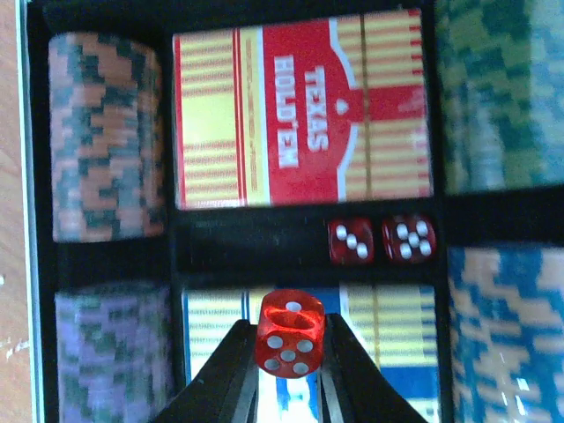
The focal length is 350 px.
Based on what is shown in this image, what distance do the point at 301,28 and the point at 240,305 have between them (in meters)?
0.103

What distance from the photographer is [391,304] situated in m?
0.120

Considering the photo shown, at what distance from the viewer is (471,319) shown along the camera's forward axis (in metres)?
0.109

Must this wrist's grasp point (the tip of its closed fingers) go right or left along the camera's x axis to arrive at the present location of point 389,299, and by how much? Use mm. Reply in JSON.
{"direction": "right", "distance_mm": 37}

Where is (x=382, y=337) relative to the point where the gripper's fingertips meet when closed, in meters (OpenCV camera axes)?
(0.034, 0.010, 0.025)

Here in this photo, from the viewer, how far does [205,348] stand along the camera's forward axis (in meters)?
0.127

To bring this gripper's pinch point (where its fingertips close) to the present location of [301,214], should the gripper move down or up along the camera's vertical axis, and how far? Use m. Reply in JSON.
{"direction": "up", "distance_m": 0.032}

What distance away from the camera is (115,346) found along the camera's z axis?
0.114 meters

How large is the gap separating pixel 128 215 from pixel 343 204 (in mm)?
76

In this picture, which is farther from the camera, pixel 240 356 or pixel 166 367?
pixel 166 367

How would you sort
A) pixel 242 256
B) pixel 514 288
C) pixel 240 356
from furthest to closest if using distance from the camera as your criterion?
pixel 242 256 > pixel 514 288 > pixel 240 356

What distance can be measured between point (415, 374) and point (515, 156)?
0.078 meters

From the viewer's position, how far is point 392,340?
120 mm

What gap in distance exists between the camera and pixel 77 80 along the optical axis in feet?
0.374

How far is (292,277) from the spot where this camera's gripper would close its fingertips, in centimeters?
3.5

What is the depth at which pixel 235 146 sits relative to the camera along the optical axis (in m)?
0.126

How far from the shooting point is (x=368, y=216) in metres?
0.130

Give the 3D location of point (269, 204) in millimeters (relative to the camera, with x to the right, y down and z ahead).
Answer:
(-5, -3, 126)

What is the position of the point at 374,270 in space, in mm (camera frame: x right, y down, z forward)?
(34, 22, 128)

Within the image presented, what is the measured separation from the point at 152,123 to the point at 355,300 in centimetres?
9.8

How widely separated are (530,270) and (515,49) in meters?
0.064

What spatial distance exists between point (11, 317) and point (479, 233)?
0.212 meters

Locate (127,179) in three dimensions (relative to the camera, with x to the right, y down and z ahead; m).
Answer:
(-0.054, -0.011, 0.119)

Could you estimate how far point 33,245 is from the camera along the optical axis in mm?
129

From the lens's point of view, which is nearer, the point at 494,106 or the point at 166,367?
the point at 494,106

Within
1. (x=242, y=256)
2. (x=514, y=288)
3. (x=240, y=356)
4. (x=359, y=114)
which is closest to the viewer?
(x=240, y=356)

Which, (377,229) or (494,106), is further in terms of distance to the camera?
(377,229)
